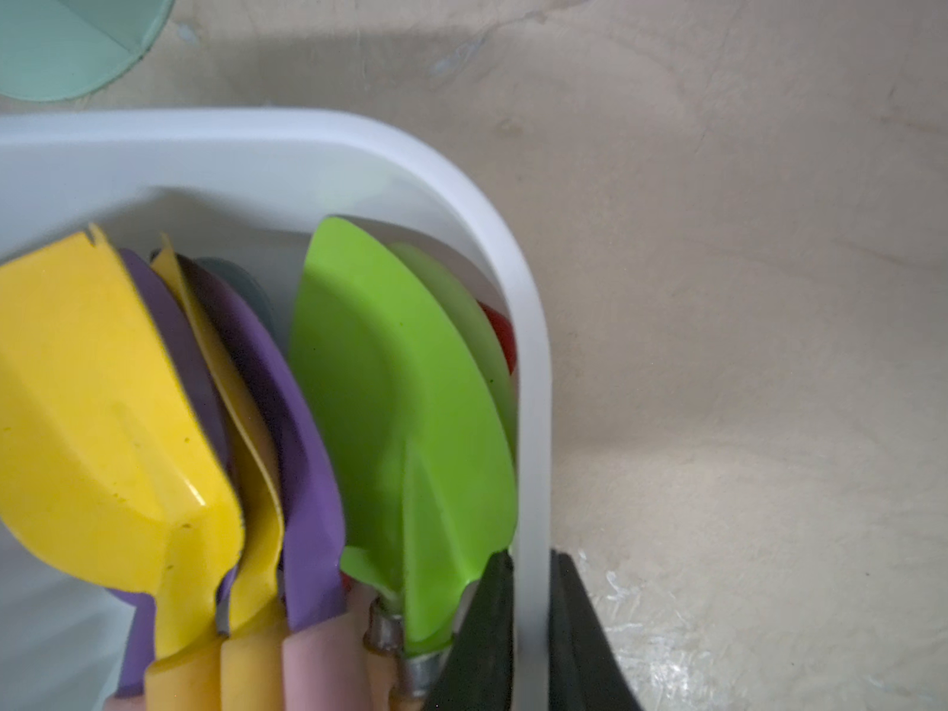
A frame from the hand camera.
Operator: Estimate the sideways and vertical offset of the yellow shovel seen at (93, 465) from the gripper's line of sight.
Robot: left: 0.116m and up: 0.015m
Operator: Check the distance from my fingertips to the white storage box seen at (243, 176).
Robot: 0.116m
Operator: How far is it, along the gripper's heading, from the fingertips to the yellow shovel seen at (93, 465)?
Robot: 0.019m
